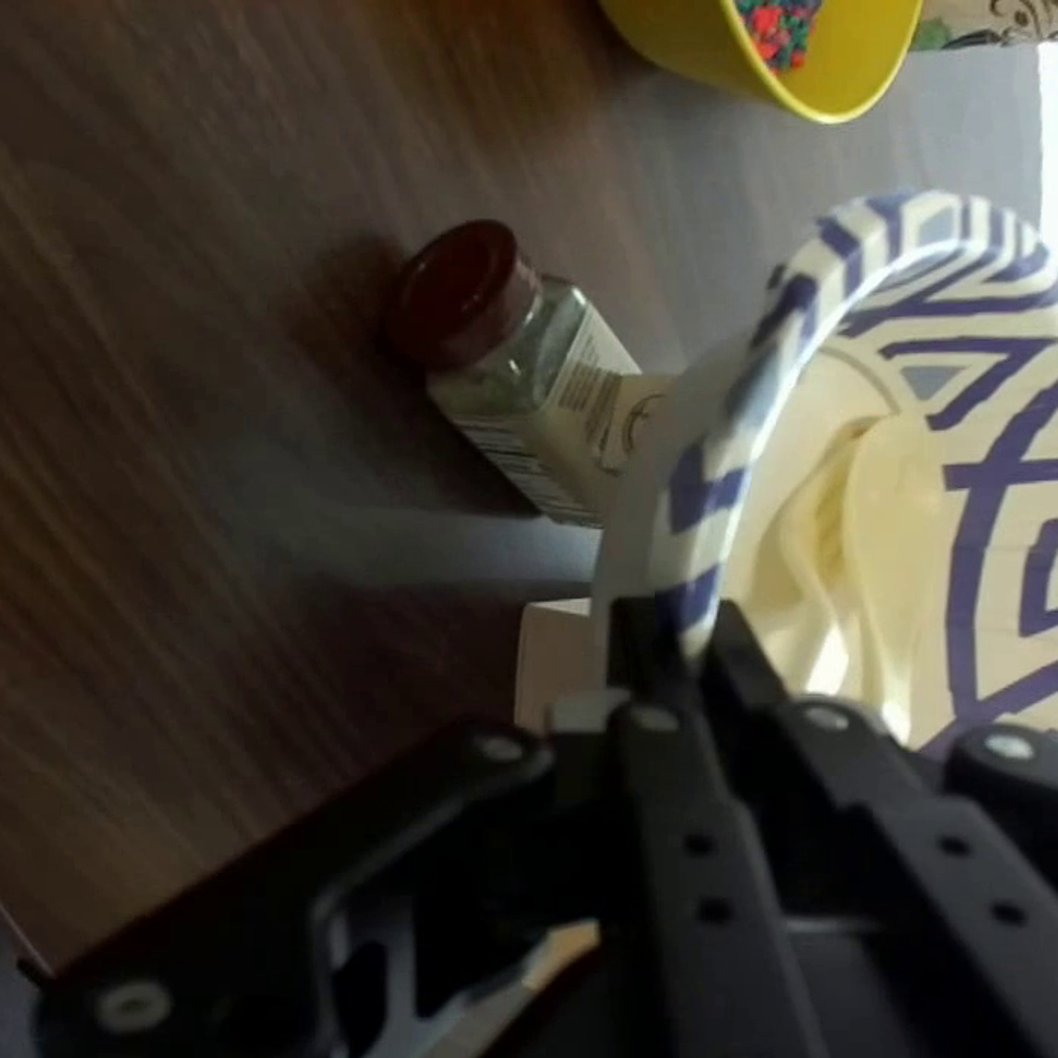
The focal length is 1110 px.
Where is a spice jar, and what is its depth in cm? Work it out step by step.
Pixel: (497, 328)
Endpoints: (415, 255), (605, 445)
Size in the image = √((605 - 415)² + (445 - 255)²) = 269 px
True size ≈ 7.6 cm
Distance = focal length · true size / size in the image = 1110 · 7.6 / 269 = 31.4 cm
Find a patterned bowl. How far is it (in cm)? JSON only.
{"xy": [916, 297], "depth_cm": 19.5}
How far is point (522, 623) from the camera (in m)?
0.376
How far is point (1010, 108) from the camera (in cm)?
68.4
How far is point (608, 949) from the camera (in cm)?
9.4
